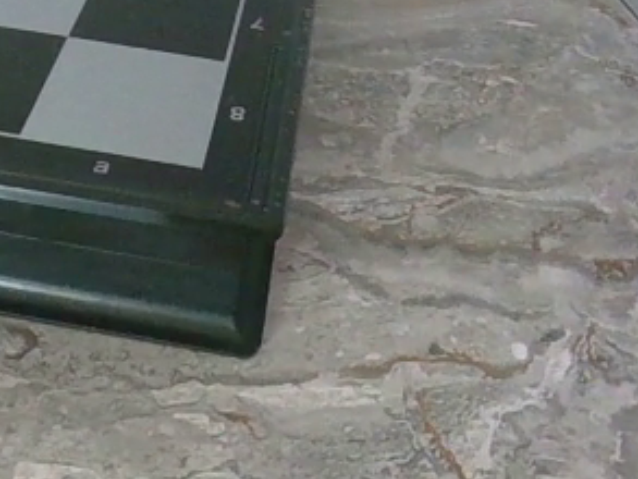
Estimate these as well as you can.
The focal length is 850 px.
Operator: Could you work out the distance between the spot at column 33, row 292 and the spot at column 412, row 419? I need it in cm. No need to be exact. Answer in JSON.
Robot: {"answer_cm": 9}
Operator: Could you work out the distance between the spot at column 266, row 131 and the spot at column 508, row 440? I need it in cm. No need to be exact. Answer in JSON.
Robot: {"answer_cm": 9}
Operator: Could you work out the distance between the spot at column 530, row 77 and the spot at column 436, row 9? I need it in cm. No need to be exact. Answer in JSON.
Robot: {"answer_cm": 5}
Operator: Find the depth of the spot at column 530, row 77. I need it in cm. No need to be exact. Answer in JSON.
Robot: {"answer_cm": 31}
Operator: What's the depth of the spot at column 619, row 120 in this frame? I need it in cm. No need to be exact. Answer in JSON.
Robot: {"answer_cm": 30}
